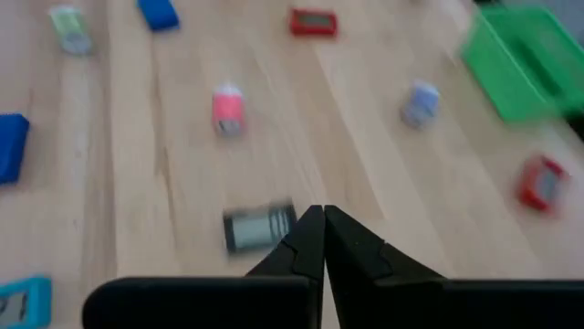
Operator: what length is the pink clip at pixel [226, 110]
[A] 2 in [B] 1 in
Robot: A
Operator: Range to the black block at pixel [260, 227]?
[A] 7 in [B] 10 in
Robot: B
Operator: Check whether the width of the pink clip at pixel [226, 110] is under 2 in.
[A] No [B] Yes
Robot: B
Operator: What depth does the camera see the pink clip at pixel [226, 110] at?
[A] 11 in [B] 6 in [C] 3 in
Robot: A
